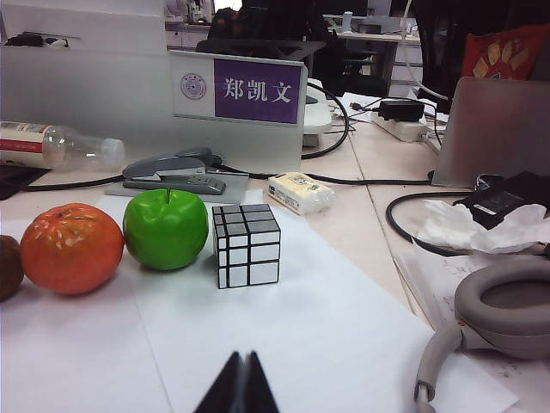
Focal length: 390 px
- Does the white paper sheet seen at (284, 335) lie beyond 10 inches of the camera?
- Yep.
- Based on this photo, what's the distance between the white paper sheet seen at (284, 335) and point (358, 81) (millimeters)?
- 3200 millimeters.
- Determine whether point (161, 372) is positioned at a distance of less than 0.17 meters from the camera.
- Nope.
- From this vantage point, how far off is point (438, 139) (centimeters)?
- 74.4 centimeters.
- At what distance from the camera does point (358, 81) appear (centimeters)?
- 324.0 centimeters.
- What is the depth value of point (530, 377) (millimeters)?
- 294 millimeters.
